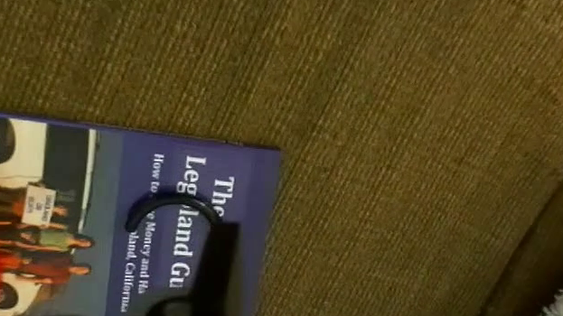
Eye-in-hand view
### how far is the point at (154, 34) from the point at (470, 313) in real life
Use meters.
0.266 m.

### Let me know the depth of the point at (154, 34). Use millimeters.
353 mm.

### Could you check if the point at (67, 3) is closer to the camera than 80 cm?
Yes.

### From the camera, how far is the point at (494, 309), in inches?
16.9 in.

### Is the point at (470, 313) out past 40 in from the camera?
No.

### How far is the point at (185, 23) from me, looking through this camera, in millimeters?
354 mm.

